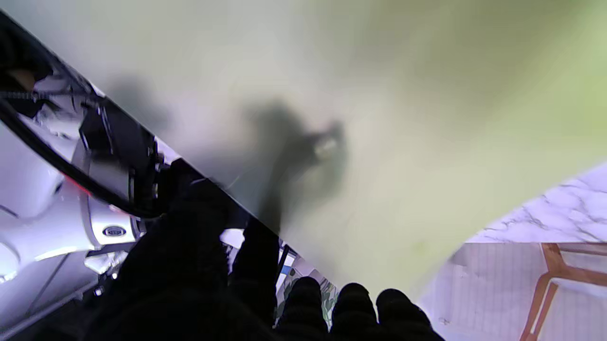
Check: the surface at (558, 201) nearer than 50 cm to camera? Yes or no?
yes
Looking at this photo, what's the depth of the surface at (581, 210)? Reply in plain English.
Looking through the camera, the surface at (581, 210) is about 26 cm away.
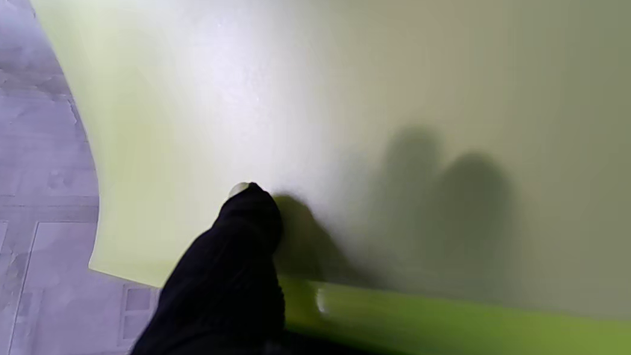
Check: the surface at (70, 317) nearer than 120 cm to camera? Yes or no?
yes
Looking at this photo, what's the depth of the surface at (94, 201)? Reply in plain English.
Looking through the camera, the surface at (94, 201) is about 58 cm away.
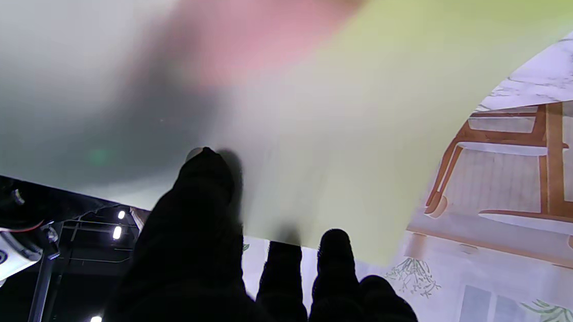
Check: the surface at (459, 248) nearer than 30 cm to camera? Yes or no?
no
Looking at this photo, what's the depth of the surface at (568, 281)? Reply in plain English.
Looking through the camera, the surface at (568, 281) is about 40 cm away.
